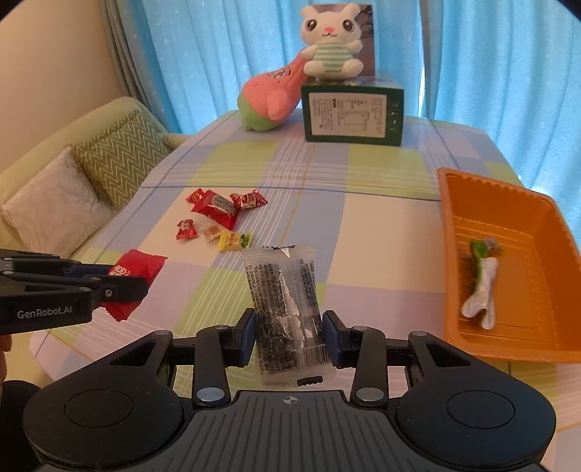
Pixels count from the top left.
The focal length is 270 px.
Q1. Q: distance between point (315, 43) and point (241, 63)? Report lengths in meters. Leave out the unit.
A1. 0.558

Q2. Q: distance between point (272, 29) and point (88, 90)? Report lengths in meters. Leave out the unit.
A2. 1.134

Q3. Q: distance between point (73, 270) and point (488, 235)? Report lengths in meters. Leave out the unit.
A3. 0.482

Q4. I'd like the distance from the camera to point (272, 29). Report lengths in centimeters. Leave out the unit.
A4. 69.2

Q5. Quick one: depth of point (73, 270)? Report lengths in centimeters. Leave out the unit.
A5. 16.2

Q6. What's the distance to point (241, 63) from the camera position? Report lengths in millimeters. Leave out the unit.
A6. 843

